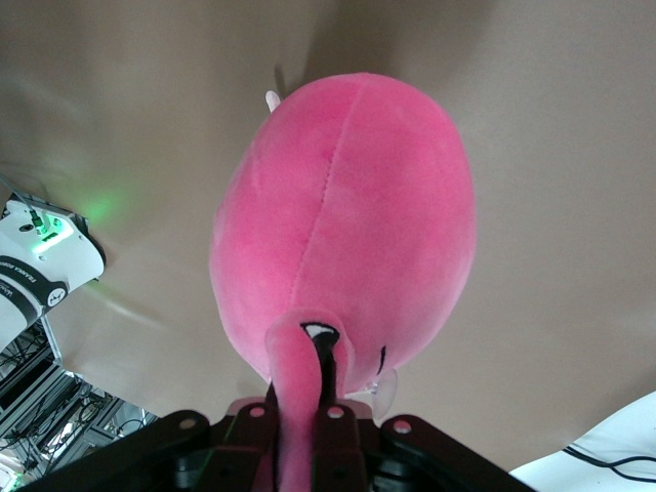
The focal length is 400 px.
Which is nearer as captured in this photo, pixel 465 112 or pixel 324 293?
pixel 324 293

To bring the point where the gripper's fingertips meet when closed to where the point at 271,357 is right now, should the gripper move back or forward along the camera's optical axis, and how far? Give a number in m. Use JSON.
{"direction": "back", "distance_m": 0.037}

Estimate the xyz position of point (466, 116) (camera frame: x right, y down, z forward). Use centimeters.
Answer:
(14.3, -14.1, 41.7)

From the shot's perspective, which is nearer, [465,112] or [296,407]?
[296,407]

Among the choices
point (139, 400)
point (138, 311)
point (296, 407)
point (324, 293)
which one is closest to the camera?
point (296, 407)

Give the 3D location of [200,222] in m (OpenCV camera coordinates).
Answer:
(-0.215, -0.045, 0.654)

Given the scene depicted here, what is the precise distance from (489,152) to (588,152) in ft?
0.311

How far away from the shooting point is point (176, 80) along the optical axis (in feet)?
1.650

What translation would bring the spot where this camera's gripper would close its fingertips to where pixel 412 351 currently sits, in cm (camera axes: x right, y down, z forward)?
(4.7, -1.6, 1.7)

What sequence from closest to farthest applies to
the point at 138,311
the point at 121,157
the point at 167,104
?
the point at 167,104 < the point at 121,157 < the point at 138,311

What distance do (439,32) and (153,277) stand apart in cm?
68.1

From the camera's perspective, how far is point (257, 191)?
0.545 feet

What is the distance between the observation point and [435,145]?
0.176m

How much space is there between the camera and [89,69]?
536 millimetres

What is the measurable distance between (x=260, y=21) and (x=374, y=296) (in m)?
0.389

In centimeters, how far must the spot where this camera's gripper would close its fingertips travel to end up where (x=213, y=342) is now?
77.5

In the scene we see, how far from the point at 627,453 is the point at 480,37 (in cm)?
72.3

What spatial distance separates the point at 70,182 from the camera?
701 millimetres

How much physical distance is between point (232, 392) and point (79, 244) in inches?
19.91

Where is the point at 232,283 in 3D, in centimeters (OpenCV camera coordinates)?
(-4.1, 1.4, 16.4)

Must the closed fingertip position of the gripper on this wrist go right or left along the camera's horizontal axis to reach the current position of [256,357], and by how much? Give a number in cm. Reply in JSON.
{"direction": "left", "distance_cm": 2.0}

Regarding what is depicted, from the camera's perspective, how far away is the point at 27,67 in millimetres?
570

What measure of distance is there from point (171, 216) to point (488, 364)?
57.8cm

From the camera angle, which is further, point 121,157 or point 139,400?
point 139,400

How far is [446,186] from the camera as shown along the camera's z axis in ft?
0.569

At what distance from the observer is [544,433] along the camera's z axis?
70.3cm

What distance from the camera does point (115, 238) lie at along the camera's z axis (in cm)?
76.2
